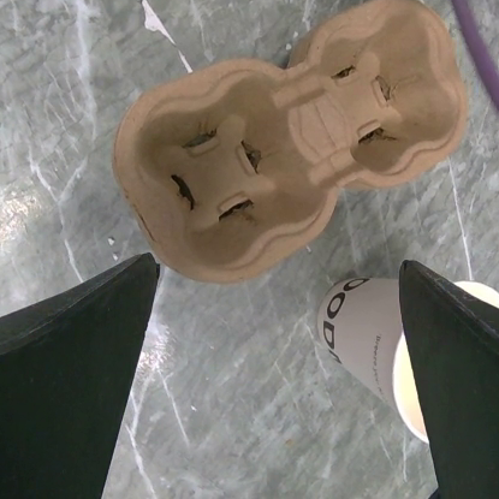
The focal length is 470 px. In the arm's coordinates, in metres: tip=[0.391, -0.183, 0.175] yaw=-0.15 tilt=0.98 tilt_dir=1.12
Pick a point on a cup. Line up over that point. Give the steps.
Cup: at (358, 315)
Going straight down, the gripper lands at: (205, 253)
Offset right in the picture ≈ 0.096 m
Offset up in the picture ≈ -0.038 m
Picture right, in the arm's axes = (cos(yaw), sin(yaw)) = (cos(-0.15), sin(-0.15)) = (0.989, -0.149)
Picture up, in the arm's axes = (-sin(yaw), cos(yaw)) = (0.149, 0.989)
Move = offset right × picture right + offset up × picture up = 0.096 × (0.989, -0.149) + (-0.038) × (0.149, 0.989) = (0.089, -0.052) m
Goal = tip + move = (0.391, -0.183) + (0.089, -0.052) = (0.480, -0.235) m
Distance to move = √(0.089² + (-0.052)²) = 0.103 m
Already lined up (within 0.02 m)? 0.103 ≥ 0.02, so no
